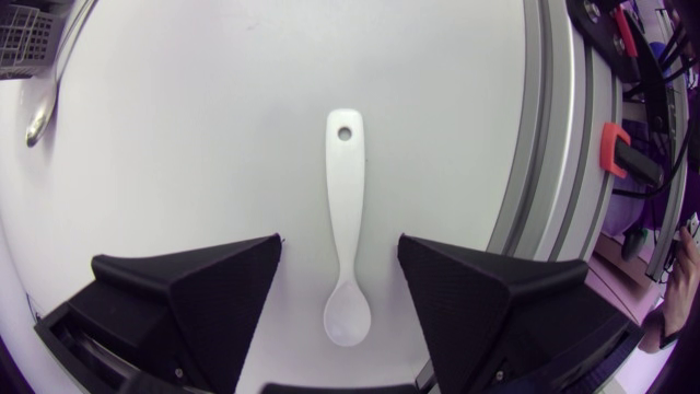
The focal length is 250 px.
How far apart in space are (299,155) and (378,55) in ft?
0.20

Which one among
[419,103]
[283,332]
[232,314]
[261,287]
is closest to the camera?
[232,314]

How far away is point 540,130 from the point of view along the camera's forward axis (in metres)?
0.10

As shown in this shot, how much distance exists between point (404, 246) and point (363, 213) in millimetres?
27

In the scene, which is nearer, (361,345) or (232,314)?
(232,314)

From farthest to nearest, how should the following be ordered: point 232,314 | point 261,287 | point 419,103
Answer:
point 419,103, point 261,287, point 232,314

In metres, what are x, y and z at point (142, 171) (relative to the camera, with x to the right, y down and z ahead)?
(-0.114, -0.004, 0.111)

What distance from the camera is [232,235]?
0.12m

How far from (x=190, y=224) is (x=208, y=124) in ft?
0.19

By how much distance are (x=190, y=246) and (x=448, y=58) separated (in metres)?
0.17

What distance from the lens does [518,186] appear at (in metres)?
0.11

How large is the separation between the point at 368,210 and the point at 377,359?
123 millimetres

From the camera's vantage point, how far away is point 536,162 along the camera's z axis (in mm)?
100

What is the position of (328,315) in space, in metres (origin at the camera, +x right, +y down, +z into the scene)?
(-0.007, 0.083, 0.133)

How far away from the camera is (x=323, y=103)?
0.11 m

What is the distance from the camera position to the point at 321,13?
0.10m

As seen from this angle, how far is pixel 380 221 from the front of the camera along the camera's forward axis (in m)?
0.12

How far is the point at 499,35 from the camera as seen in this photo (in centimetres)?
10.3

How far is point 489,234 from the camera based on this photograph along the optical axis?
128 millimetres

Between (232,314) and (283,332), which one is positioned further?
(283,332)

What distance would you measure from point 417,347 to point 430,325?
10.6 cm

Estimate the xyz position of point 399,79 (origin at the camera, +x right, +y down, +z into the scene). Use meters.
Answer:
(0.028, -0.047, 0.108)
